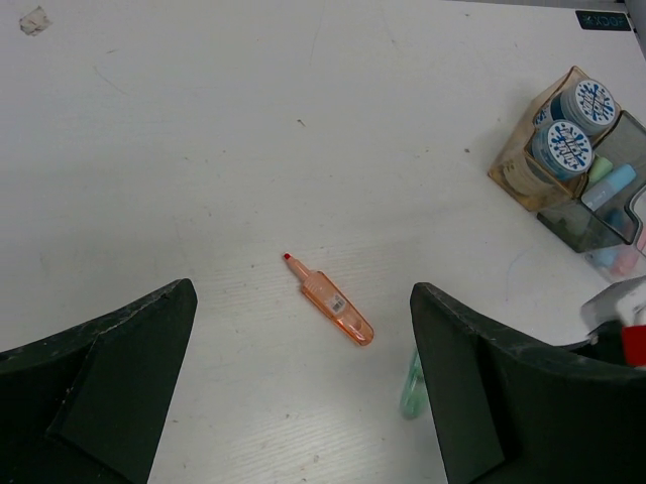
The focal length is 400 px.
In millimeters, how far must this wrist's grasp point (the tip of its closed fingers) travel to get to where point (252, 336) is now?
225

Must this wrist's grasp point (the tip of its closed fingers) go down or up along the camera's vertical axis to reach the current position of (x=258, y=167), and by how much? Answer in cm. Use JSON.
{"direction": "up", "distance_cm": 9.5}

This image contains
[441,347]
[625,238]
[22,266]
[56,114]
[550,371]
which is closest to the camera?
[550,371]

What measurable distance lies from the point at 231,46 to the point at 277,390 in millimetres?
353

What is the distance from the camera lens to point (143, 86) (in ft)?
1.26

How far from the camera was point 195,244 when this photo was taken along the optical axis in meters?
0.36

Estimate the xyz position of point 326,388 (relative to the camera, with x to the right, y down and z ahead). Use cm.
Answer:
(1.0, 13.2, 36.5)

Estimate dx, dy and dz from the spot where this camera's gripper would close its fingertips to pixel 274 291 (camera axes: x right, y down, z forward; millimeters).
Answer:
(-33, 27, 223)

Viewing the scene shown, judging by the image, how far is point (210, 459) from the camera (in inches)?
12.83

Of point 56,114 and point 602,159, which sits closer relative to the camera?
point 56,114

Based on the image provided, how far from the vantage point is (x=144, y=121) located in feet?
1.23

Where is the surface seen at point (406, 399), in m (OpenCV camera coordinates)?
(0.088, 0.149, 0.381)

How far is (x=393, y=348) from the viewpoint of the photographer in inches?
15.44

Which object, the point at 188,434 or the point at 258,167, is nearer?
the point at 188,434

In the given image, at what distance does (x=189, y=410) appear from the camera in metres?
0.33

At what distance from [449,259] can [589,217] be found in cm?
16.0

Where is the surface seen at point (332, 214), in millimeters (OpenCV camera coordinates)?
(18, -32, 408)

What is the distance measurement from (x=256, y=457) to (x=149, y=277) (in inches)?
7.09

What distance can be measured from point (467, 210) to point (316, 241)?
188 millimetres

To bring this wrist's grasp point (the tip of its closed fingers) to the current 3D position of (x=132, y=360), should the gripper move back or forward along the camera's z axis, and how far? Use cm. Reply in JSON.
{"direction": "back", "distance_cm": 4.8}

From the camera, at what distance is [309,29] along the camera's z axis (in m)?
0.45

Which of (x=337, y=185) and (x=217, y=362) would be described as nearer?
(x=217, y=362)

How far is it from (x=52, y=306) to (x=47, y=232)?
6.3cm

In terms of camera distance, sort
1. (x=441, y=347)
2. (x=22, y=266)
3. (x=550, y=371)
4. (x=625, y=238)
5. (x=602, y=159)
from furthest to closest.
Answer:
(x=602, y=159) → (x=625, y=238) → (x=22, y=266) → (x=441, y=347) → (x=550, y=371)

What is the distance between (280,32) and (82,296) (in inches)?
13.42

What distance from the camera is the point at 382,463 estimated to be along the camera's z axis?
0.36 meters

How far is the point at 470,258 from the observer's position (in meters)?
0.44
